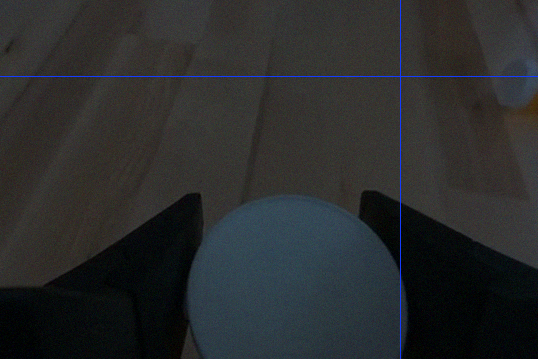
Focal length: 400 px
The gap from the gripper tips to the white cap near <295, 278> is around 26 millimeters.
